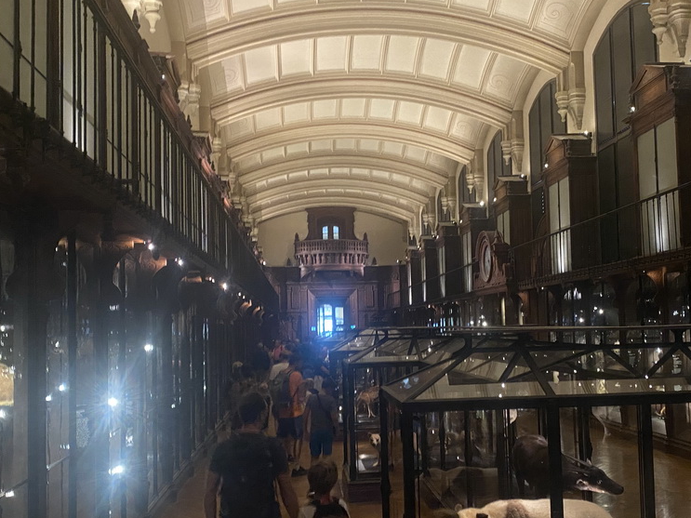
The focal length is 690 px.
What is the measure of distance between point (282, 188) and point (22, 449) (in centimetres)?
2967

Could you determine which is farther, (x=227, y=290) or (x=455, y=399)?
(x=227, y=290)

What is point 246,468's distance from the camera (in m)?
3.75

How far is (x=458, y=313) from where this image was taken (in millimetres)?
23365

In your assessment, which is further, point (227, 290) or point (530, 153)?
point (530, 153)

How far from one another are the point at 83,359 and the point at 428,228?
28510 millimetres

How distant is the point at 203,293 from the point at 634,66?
9.94 metres

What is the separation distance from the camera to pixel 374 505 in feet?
24.0

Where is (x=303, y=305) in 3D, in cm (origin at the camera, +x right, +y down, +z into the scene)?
(-227, 256, 3769)

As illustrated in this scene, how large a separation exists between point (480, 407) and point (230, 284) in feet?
30.7

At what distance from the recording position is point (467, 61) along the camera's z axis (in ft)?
63.5

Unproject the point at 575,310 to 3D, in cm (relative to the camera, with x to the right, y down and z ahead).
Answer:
(450, 100, 1315)

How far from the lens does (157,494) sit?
7.24 metres

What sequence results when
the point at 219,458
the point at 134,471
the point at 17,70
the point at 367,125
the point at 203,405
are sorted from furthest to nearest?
the point at 367,125 → the point at 203,405 → the point at 134,471 → the point at 219,458 → the point at 17,70

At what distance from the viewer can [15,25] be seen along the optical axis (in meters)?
3.20

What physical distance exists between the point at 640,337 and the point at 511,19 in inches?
380

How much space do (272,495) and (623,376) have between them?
217cm

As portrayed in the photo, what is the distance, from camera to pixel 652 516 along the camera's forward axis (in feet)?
15.7

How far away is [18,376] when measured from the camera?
12.9 feet

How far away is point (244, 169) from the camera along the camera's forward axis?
92.9ft

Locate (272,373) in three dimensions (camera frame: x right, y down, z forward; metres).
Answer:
(-1.20, 1.91, 11.46)

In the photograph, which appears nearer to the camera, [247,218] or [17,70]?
[17,70]

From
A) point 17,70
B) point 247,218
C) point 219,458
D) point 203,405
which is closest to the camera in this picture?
point 17,70
